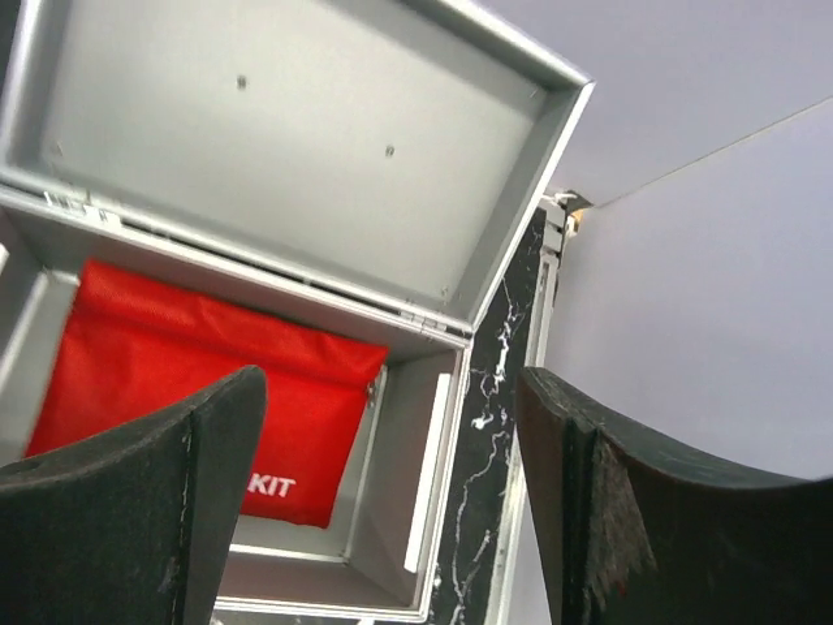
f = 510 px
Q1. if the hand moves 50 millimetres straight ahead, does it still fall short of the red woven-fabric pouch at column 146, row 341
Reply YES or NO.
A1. YES

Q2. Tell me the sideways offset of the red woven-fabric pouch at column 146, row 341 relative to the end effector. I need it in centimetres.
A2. 14.7 centimetres to the left or so.

